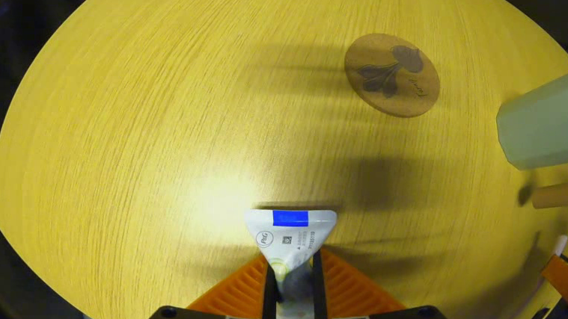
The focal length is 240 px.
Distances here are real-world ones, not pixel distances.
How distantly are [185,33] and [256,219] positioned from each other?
7.04 inches

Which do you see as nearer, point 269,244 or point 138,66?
point 269,244

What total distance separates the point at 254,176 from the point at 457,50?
0.743ft

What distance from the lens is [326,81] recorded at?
15.8 centimetres

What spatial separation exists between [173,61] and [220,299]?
0.614 ft

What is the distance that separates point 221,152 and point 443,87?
181mm

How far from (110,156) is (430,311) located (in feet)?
0.74

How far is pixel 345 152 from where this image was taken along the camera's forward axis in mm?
151

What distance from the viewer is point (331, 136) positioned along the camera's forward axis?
6.01 inches

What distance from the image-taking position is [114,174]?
0.15 m

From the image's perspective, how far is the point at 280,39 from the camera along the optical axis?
0.16 m

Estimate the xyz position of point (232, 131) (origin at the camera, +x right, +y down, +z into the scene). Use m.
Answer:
(-0.034, -0.021, 0.154)

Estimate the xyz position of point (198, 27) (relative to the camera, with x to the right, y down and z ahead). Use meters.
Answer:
(-0.075, -0.128, 0.167)

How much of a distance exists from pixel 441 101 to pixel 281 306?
7.78 inches

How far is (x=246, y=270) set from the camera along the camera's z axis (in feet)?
0.37

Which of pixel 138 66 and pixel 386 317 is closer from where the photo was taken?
pixel 386 317

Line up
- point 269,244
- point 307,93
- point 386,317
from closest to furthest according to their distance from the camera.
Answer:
point 386,317
point 269,244
point 307,93

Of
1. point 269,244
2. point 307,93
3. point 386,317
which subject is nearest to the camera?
point 386,317

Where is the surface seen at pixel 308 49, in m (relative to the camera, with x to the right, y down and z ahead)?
(0.017, -0.093, 0.161)

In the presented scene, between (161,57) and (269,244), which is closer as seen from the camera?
(269,244)

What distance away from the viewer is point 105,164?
15.4cm

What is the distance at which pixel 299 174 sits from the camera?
0.488ft

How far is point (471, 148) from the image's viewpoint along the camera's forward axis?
151 millimetres
